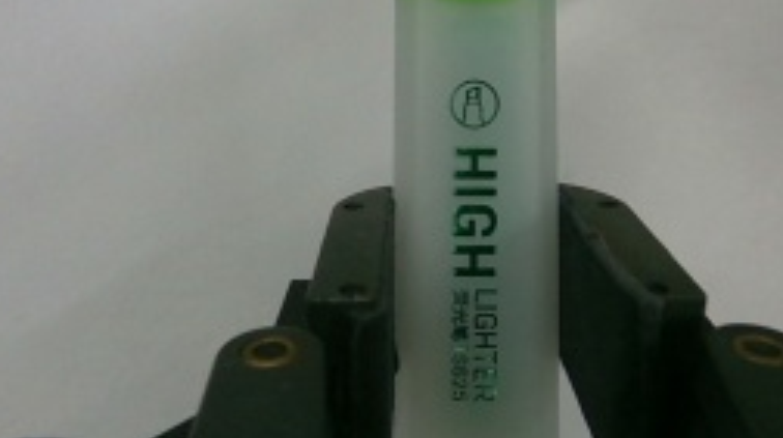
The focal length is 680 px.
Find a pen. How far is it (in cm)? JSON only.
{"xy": [476, 1], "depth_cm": 8.6}
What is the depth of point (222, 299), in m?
0.162
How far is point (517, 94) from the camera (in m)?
0.087
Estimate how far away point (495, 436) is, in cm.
8.9
